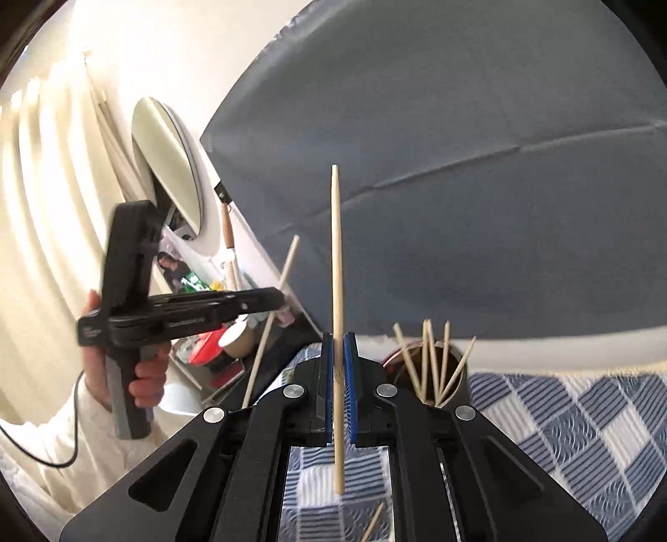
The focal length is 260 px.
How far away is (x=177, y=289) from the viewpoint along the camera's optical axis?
104.4 centimetres

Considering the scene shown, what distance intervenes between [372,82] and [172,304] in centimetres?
32.1

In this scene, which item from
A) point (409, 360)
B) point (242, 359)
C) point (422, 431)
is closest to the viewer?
point (422, 431)

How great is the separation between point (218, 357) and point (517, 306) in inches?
29.17

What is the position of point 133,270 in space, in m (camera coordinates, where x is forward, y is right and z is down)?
(0.139, -0.138, -0.006)

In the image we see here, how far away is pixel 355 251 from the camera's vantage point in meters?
0.446

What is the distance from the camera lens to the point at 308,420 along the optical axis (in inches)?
2.73

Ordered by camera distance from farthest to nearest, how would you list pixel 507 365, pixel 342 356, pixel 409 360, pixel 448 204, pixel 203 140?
1. pixel 203 140
2. pixel 507 365
3. pixel 448 204
4. pixel 409 360
5. pixel 342 356

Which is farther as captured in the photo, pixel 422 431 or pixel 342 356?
pixel 342 356

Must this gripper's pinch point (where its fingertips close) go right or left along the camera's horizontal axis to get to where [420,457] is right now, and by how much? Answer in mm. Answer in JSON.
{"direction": "right", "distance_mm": 21}

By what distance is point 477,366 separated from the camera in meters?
0.401

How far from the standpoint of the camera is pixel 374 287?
0.474 metres

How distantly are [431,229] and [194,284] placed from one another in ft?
3.215

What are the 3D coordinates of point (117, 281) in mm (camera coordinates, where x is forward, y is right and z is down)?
(133, -150, 2)

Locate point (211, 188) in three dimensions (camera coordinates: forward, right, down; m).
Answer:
(0.613, -0.330, -0.244)

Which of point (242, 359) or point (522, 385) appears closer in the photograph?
point (522, 385)

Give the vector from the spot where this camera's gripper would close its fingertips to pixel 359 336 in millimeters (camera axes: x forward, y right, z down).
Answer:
(483, 65, 104)

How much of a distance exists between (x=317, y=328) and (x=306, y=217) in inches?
14.42

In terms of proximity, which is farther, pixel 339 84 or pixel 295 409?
pixel 339 84

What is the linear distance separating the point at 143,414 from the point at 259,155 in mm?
452

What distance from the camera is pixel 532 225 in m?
0.238

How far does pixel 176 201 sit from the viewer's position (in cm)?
103.0

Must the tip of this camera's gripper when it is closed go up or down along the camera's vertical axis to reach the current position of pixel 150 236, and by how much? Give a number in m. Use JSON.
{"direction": "up", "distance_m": 0.070}

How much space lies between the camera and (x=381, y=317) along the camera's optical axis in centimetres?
51.8

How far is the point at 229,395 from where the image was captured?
1.782ft

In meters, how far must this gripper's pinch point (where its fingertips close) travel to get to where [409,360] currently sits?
0.172

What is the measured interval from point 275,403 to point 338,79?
0.361m
